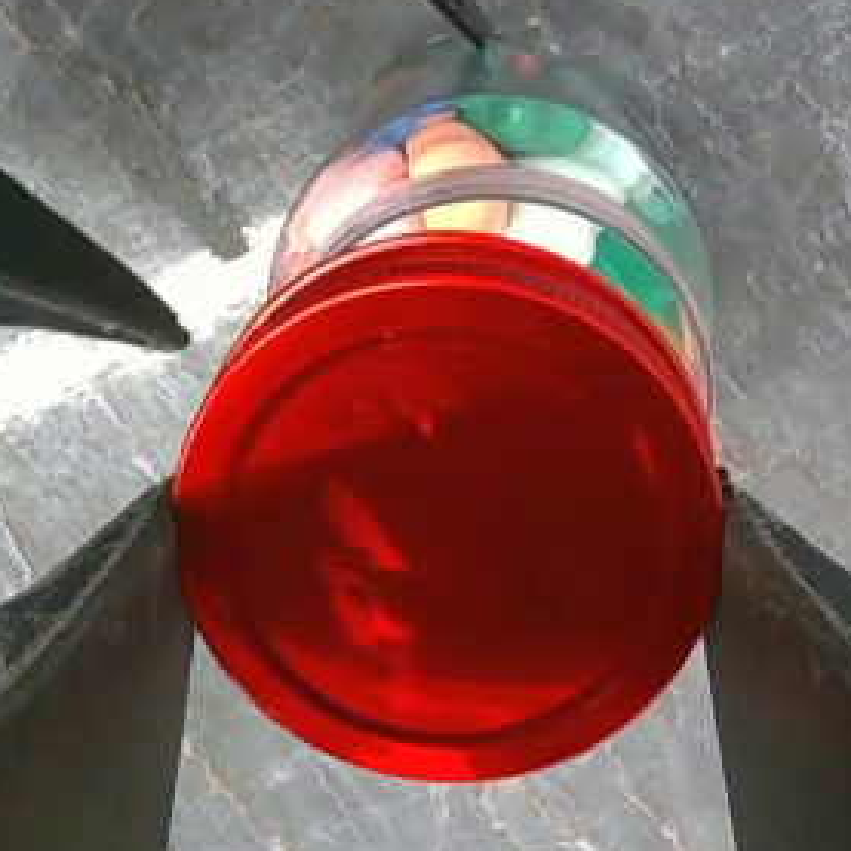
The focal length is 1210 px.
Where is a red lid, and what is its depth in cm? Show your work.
Location: (453, 486)
Edge pixels: (176, 506), (720, 506)
Apparent size = 720 - 176 = 544 px
True size ~ 6.1 cm
Depth = focal length * true size / apparent size = 1210 * 6.1 / 544 = 13.6 cm
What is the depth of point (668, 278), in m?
0.187
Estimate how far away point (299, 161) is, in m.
0.283
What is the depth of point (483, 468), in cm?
13.3
